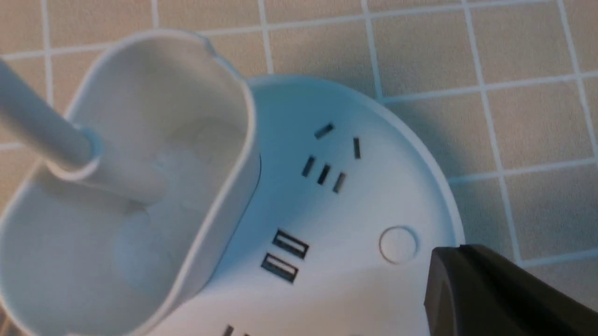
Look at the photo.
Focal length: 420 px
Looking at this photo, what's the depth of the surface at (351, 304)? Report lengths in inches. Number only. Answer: 6.1
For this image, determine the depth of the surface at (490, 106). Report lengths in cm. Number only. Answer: 17.7
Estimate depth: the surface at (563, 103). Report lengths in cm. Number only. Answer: 17.9
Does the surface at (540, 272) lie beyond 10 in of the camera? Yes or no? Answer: no
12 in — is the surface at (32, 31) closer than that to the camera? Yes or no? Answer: yes
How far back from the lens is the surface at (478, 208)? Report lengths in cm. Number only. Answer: 17.2
